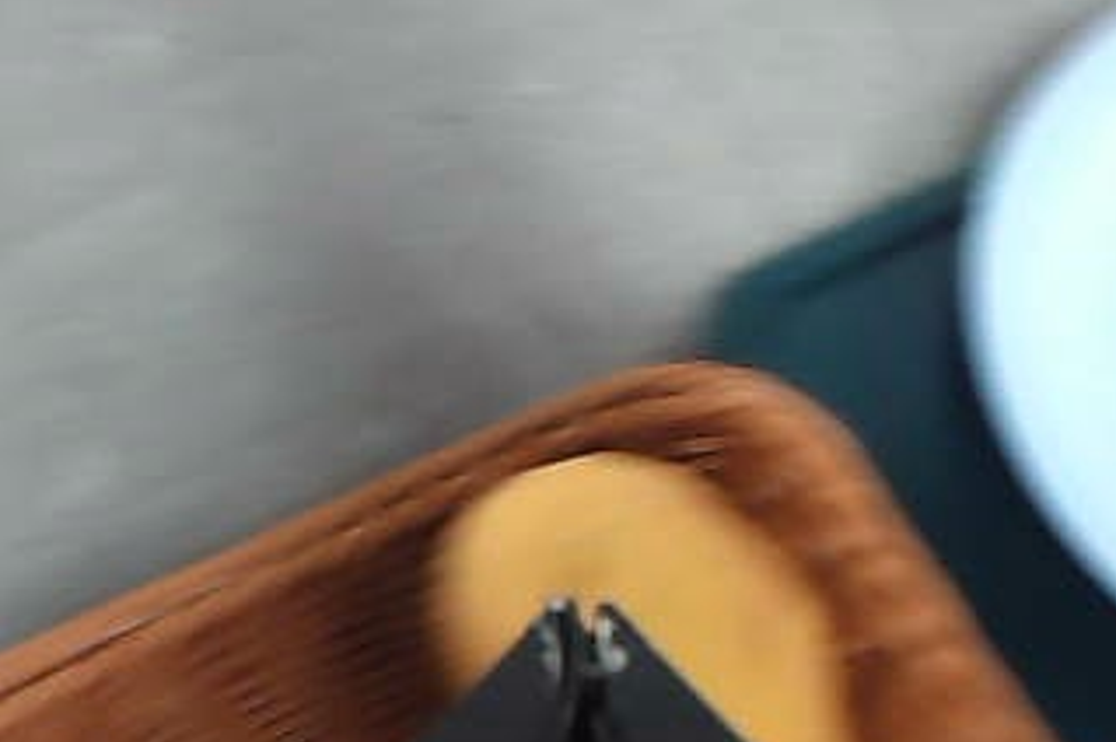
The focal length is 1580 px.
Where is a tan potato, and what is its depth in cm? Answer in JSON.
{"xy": [631, 530], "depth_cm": 28.4}
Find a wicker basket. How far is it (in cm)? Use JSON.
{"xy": [243, 687], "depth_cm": 31.8}
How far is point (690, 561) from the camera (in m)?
0.284
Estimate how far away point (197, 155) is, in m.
0.423
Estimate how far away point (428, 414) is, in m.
0.383
